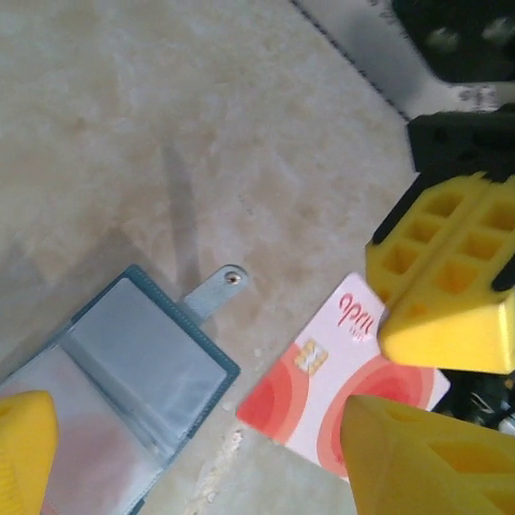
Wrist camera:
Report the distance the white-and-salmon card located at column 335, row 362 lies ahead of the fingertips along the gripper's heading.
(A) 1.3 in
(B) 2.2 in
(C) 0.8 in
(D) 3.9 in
(A) 1.3 in
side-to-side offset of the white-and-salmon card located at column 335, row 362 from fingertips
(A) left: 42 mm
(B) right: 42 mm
(B) right: 42 mm
